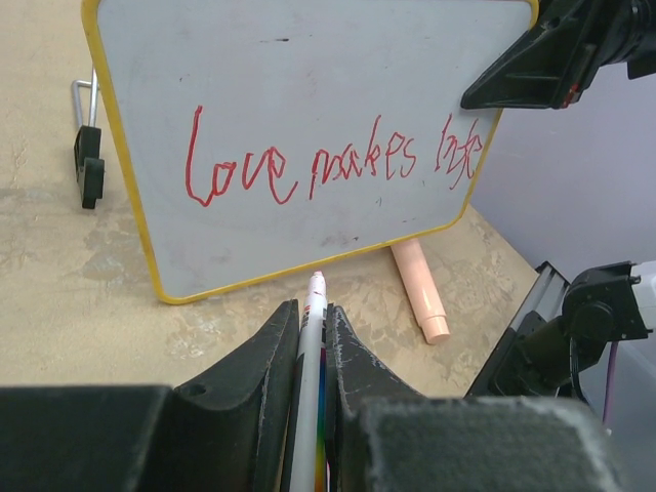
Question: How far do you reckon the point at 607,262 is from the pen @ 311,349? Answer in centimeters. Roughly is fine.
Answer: It comes to 73 centimeters.

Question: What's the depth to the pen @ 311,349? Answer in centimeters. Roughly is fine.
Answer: The depth is 12 centimeters.

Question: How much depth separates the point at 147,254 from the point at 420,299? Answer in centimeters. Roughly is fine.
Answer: Roughly 17 centimeters farther from the camera.

